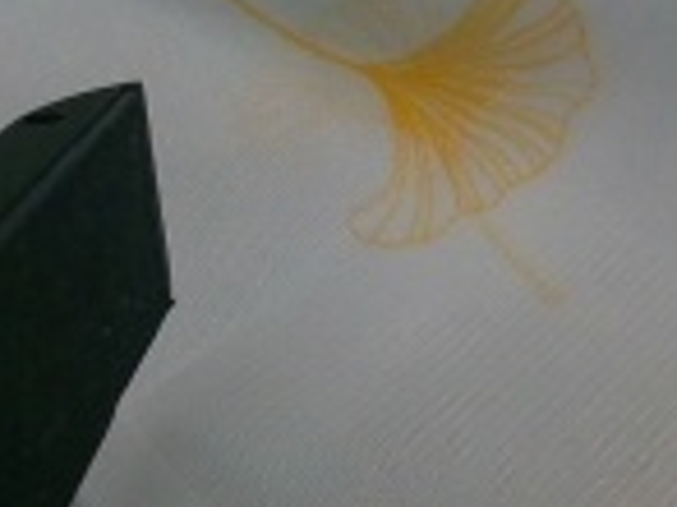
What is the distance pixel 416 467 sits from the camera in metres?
0.123

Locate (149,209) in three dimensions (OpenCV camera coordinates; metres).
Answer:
(-0.018, -0.004, 0.100)

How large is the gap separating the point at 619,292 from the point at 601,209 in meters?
0.013

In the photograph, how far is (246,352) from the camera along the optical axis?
0.429ft

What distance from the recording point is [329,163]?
143 mm

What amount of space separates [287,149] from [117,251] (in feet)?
0.179

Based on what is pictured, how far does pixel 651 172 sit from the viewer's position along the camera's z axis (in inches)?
5.56

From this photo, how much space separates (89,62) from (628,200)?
82mm

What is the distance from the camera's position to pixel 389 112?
147 mm

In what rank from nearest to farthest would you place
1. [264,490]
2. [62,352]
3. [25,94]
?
[62,352] → [264,490] → [25,94]

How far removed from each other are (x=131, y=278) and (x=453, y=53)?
0.244ft

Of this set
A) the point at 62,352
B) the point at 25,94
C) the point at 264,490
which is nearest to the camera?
the point at 62,352

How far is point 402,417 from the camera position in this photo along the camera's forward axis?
126 mm

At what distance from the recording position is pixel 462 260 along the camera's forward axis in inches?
5.36

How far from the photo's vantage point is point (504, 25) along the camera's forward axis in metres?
0.153

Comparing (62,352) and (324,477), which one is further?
(324,477)

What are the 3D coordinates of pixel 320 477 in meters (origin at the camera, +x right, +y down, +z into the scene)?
(-0.002, 0.027, 0.123)

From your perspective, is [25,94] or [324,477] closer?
[324,477]

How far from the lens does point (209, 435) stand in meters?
0.126

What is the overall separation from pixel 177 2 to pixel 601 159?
6.9 cm

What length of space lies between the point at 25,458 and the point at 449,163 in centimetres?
7.9

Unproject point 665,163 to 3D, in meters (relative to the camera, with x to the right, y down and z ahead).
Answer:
(0.048, -0.013, 0.142)
